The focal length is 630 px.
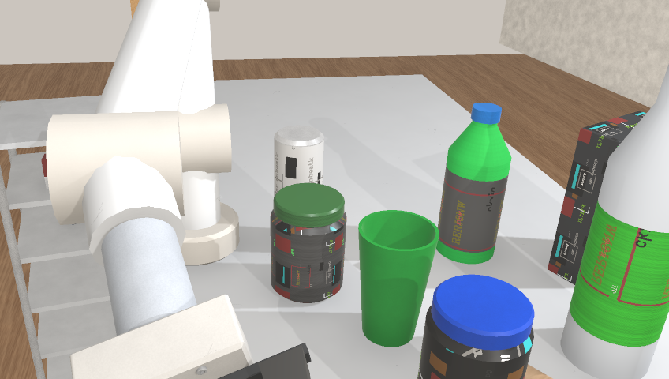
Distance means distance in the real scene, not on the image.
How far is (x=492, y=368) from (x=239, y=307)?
28.5 centimetres

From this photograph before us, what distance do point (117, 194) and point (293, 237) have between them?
24.1 cm

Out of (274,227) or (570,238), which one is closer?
(274,227)

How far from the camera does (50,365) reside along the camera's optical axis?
1.762 meters

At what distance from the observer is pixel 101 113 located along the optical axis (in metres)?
0.427

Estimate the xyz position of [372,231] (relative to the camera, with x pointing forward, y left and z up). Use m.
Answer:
(0.571, -0.035, -0.038)

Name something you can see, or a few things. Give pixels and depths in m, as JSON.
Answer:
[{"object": "bottle", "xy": [474, 189], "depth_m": 0.659}, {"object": "cup", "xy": [394, 273], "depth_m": 0.525}, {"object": "jar", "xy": [308, 242], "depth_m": 0.585}]

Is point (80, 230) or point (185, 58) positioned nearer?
point (185, 58)

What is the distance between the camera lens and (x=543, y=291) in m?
0.659

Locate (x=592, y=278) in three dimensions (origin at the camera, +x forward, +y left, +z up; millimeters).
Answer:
(524, -215, -74)

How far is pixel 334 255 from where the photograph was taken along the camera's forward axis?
0.604m

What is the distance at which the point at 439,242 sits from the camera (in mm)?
714

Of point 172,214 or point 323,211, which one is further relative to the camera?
point 323,211

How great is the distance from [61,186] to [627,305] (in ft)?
1.421

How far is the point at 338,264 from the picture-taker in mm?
616

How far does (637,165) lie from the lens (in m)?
0.472

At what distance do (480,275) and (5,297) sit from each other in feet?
6.569

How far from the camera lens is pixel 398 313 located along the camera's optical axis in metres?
0.549
